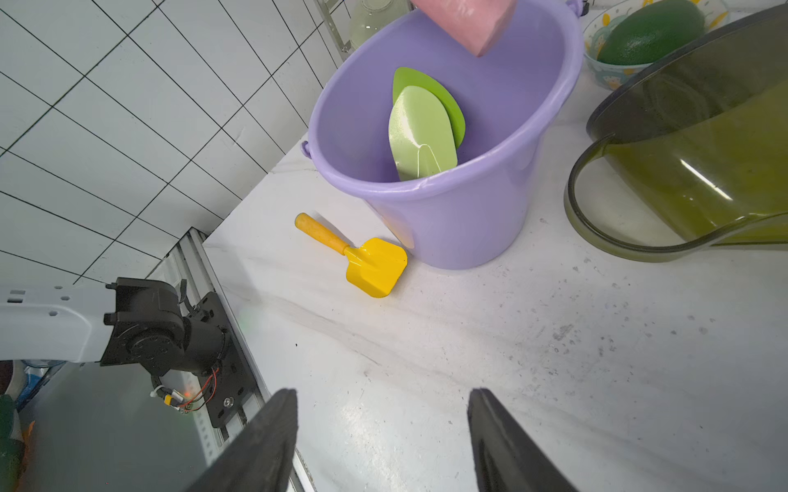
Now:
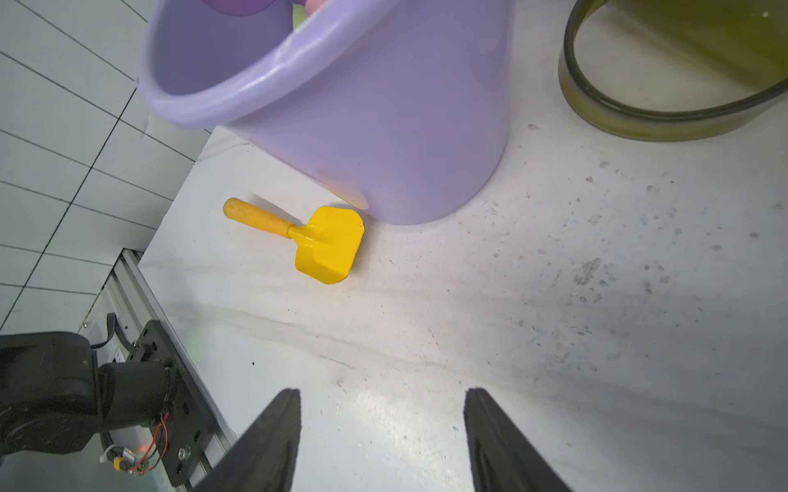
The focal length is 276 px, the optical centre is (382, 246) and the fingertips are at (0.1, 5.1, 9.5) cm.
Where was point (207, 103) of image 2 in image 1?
[366, 189]
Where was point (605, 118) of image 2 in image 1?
[589, 235]
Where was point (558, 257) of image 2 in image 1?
[545, 317]
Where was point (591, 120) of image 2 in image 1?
[580, 232]
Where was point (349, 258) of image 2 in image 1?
[391, 282]
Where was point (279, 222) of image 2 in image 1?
[338, 241]
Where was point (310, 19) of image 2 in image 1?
[438, 171]
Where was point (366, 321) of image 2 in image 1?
[395, 332]
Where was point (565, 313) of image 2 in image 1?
[543, 357]
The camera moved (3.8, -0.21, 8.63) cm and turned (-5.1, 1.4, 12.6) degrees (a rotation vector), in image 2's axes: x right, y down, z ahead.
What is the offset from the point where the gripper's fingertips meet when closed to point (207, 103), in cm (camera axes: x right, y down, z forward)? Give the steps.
Match in image 1: (366, 189)
Lens distortion: small
With the camera's turn undone = (366, 189) rotated by (5.1, -1.4, -12.6) degrees = (344, 169)
Shift in x = 344 − 207 = 137 px
Pixels from centre = 344 − 382 = -38 px
Depth = (focal length × move right − pixels from centre × move ahead) / shift = (276 × 3.8 − (-38) × 8.63) / 137 = (1048.8 − (-327.94)) / 137 = 1376.74 / 137 = 10.0 cm
Right of the camera ≈ -6.3 cm
Down from the camera ≈ -4.9 cm
From the fingertips = (right, down, depth) − fingertips = (-6.3, -4.9, 10.0) − (0.1, 5.1, 9.5) = (-6.4, -10.0, 0.5) cm
Between the fingers? no
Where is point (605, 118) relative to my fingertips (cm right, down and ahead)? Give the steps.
Match in image 1: (589, 235)
Lens distortion: small, but non-square pixels can throw off triangulation
Depth ≈ 15.9 cm
Right of the camera ≈ 12.9 cm
Down from the camera ≈ -6.9 cm
From the fingertips = (right, down, depth) − fingertips = (12.9, -6.9, 15.9) − (0.1, 5.1, 9.5) = (12.8, -12.0, 6.4) cm
Between the fingers? no
